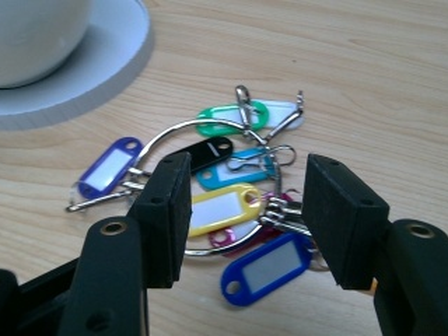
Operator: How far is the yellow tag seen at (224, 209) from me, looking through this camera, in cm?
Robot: 16.2 centimeters
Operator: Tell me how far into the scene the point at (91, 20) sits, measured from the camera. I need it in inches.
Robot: 9.7 inches
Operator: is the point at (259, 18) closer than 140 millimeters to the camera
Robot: No
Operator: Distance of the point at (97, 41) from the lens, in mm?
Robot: 231 millimeters
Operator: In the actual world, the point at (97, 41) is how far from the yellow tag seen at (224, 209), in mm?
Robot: 168 millimeters
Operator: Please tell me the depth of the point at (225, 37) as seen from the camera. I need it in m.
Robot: 0.250 meters
